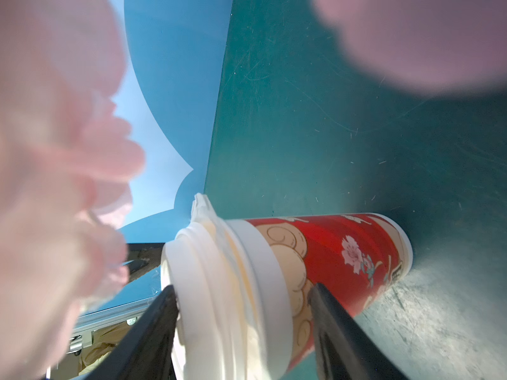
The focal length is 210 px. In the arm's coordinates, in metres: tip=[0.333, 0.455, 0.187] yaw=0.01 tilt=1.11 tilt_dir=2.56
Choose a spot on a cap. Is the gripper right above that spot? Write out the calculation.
Cap: at (197, 280)
Going straight down, the gripper lands at: (238, 305)
Gap right in the picture ~ -0.001 m
Gap up in the picture ~ 0.013 m
Picture right, in the arm's axes = (cos(yaw), sin(yaw)) = (cos(0.01), sin(0.01)) = (1.000, 0.010)
Picture up, in the arm's axes = (-sin(yaw), cos(yaw)) = (-0.010, 1.000)
Move = gap right * picture right + gap up * picture up = -0.001 * (1.000, 0.010) + 0.013 * (-0.010, 1.000) = (-0.001, 0.013) m
Goal = tip + move = (0.333, 0.455) + (-0.001, 0.013) = (0.332, 0.468) m
Distance to move = sqrt((-0.001)**2 + 0.013**2) = 0.013 m
Lined up (within 0.02 m)? 0.013 < 0.02, so yes
